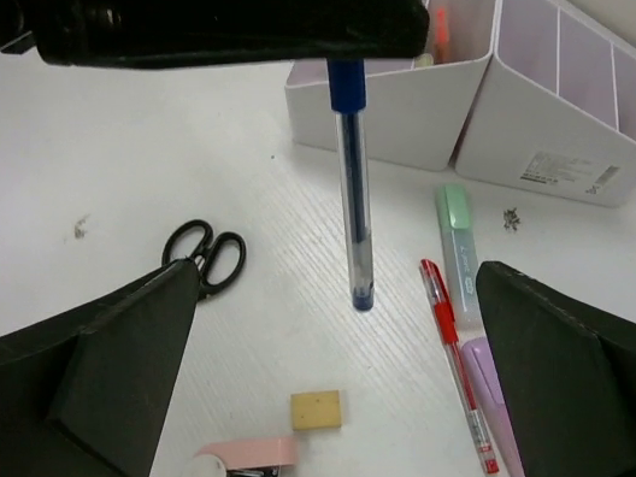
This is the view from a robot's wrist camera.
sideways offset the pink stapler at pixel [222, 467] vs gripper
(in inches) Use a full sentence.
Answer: Measured sideways from the fingers, the position of the pink stapler at pixel [222, 467] is 2.6 inches left.
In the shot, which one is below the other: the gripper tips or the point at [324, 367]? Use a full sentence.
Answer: The point at [324, 367] appears below the gripper tips in the shot.
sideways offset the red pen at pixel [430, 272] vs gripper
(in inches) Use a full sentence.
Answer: Measured sideways from the fingers, the position of the red pen at pixel [430, 272] is 2.8 inches right.
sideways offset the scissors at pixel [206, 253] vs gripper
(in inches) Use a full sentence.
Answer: Measured sideways from the fingers, the position of the scissors at pixel [206, 253] is 3.9 inches left.
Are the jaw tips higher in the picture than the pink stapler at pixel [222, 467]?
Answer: Yes.
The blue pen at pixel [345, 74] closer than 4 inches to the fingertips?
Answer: Yes.
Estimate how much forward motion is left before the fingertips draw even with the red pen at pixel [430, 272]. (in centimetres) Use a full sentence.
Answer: For the fingertips to be even with the red pen at pixel [430, 272], the arm must advance 11.6 centimetres.
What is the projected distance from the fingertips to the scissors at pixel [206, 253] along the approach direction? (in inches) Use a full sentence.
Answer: Along the tool axis, the scissors at pixel [206, 253] sits beyond the tool tip by 5.1 inches.
